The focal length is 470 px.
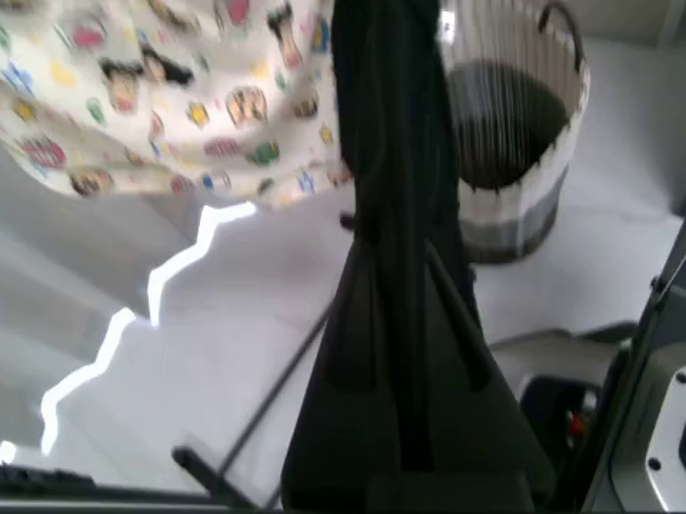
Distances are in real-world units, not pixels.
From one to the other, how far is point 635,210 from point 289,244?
34.60 inches

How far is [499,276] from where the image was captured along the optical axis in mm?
1089

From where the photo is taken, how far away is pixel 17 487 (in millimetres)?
508

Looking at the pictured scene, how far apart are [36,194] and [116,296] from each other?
0.387 metres

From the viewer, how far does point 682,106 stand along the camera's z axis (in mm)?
1221

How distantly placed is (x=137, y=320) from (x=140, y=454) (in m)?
0.350

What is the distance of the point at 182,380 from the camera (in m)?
1.159

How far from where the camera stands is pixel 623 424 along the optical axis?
11.96 inches

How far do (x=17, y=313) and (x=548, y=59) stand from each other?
49.02 inches

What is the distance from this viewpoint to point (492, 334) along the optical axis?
1.033 m

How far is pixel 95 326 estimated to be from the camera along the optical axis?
1.247 meters

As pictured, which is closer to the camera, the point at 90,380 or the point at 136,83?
the point at 136,83

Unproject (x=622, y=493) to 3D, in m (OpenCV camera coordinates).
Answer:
(0.175, 0.149, 0.284)

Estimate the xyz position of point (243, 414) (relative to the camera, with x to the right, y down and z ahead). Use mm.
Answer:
(-232, 372, 1086)

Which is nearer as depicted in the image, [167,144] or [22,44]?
[22,44]

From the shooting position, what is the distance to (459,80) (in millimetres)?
1103

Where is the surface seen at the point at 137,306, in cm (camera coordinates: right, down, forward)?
(-56.3, 13.7, 127.7)

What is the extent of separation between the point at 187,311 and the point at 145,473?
1.307ft

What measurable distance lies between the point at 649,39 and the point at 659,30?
3.2 cm

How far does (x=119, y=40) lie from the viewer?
0.453 meters

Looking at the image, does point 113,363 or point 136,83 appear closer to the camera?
point 136,83

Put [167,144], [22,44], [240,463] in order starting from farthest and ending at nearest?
[240,463], [167,144], [22,44]

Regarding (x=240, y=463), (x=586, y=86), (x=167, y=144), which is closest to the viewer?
(x=167, y=144)
